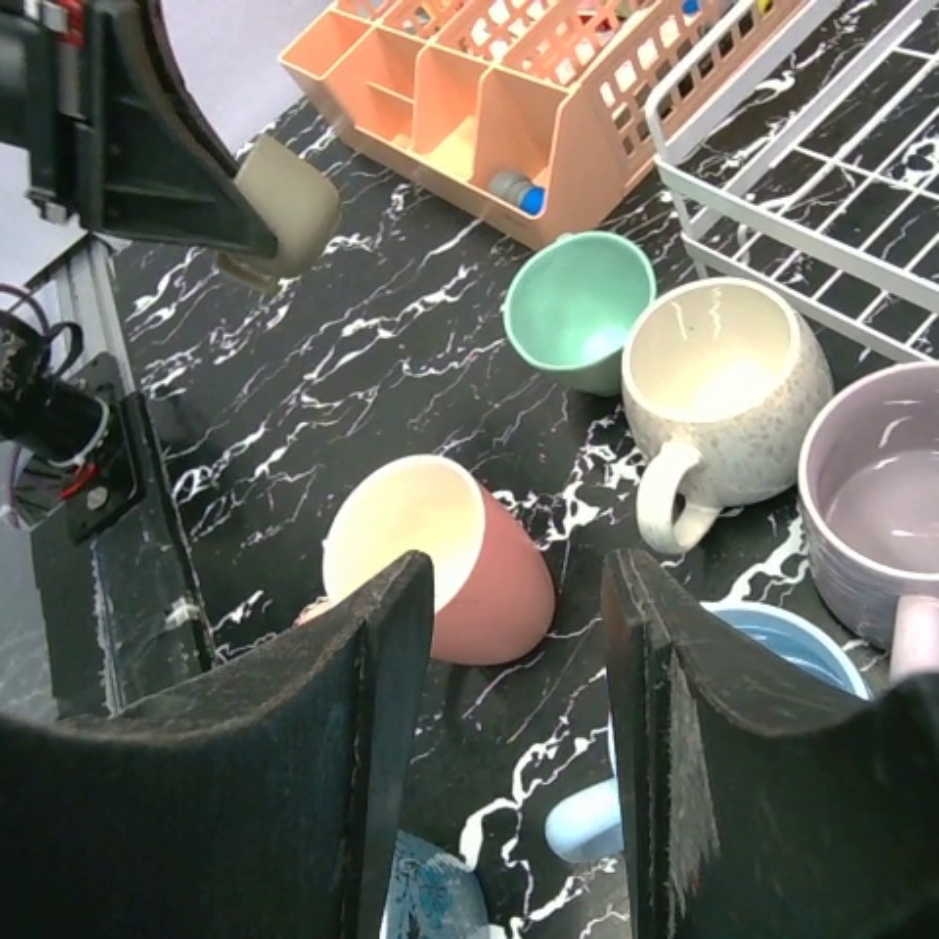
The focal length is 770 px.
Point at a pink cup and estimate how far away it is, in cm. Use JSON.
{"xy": [423, 503], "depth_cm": 36.1}
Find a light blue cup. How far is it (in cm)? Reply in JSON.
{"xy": [583, 826], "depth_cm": 27.5}
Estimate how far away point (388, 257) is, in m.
0.60
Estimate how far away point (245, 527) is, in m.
0.53
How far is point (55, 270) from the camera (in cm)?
83.2
